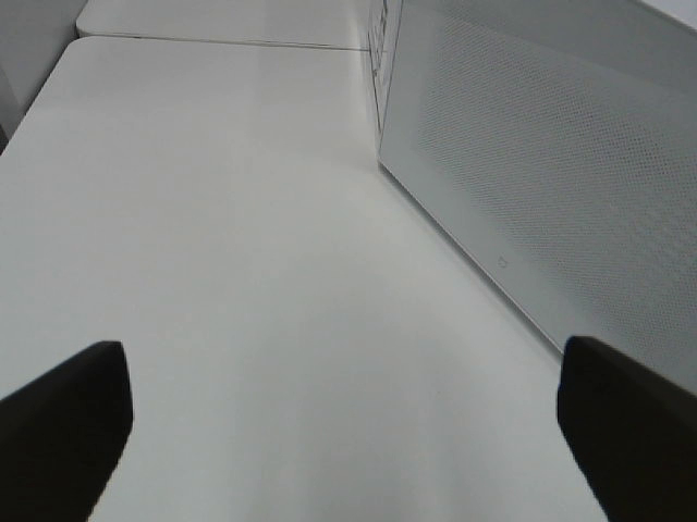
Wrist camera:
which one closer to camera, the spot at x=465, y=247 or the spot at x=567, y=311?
The spot at x=567, y=311.

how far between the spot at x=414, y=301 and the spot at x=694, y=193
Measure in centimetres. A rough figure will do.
About 19 cm.

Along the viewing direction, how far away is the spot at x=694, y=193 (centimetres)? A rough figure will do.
About 25 cm.

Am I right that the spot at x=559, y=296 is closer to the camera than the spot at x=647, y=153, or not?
No.

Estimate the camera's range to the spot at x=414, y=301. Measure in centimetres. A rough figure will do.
About 39 cm.

